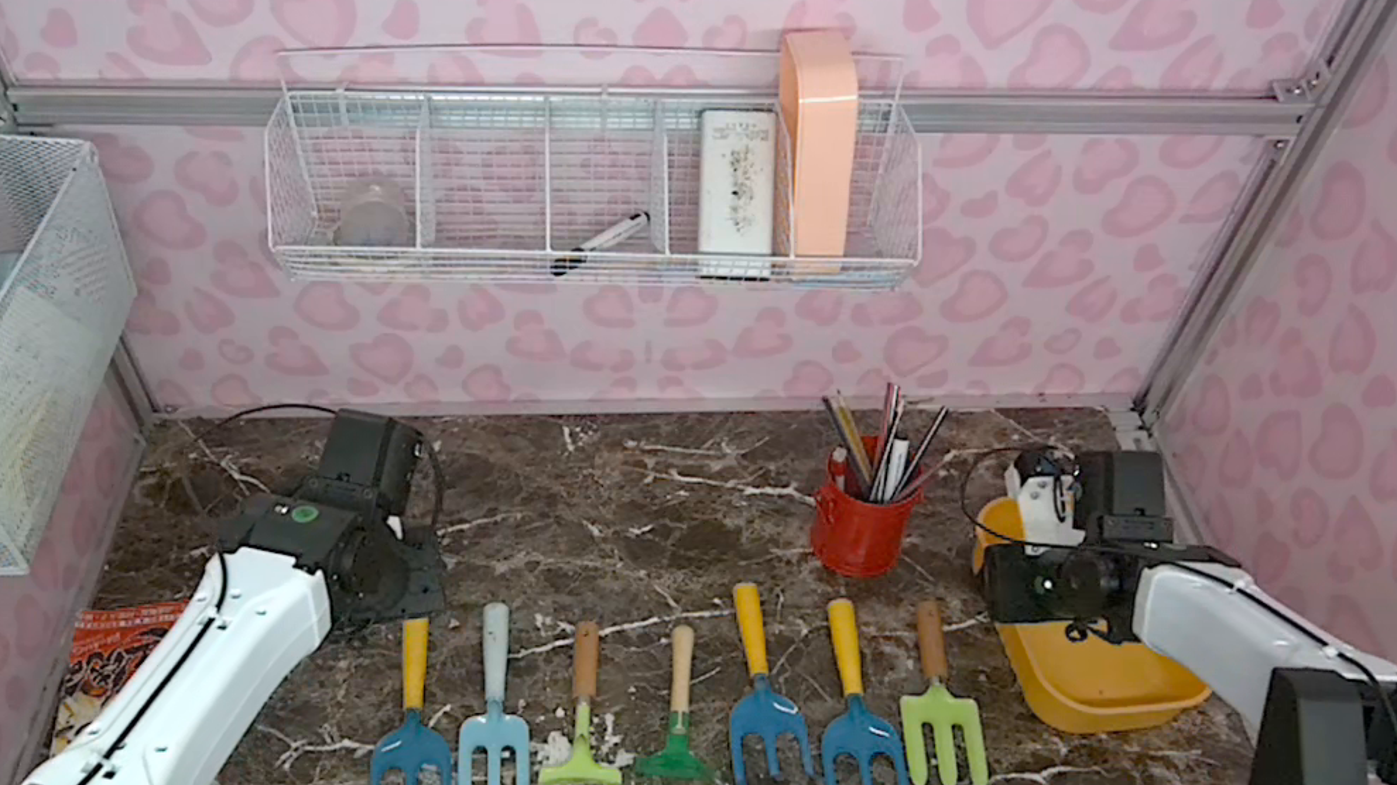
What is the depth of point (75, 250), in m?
0.956
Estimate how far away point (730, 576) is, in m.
1.087
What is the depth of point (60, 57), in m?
0.951
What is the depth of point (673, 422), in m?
1.228
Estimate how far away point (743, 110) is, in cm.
95.1
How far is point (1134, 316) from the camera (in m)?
1.189
